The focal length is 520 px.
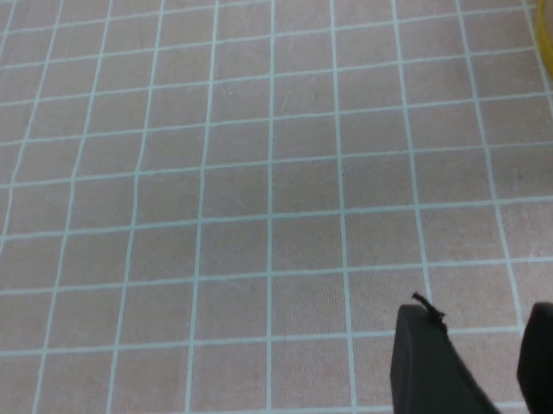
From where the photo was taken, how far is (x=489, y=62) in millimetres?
374

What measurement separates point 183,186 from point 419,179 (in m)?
0.160

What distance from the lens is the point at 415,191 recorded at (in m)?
0.338

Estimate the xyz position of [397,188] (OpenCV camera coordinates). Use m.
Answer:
(0.079, -0.012, 0.340)

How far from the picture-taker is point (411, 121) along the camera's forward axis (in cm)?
36.2

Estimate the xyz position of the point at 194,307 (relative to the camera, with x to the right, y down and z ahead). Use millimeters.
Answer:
(-51, 63, 324)

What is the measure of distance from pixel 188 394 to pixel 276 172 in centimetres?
15.4

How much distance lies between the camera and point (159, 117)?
396 millimetres

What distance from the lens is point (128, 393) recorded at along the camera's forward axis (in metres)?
0.306

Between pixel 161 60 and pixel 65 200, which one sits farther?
pixel 161 60

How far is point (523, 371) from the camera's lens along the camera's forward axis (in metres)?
0.115

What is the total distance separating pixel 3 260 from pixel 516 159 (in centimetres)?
35.0

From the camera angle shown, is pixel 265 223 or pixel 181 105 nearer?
pixel 265 223

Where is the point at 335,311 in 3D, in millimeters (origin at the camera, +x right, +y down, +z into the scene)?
(35, 63, 310)

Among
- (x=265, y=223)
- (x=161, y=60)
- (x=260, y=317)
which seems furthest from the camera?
(x=161, y=60)

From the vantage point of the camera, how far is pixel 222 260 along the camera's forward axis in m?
0.336

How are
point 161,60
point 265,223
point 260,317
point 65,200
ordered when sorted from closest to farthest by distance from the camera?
point 260,317 < point 265,223 < point 65,200 < point 161,60

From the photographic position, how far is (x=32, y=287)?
347 millimetres

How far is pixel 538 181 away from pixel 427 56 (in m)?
0.123

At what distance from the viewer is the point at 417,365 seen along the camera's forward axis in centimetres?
8.5

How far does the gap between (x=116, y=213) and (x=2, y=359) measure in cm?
11.6

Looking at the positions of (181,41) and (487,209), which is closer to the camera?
(487,209)

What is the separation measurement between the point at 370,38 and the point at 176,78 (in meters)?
0.153
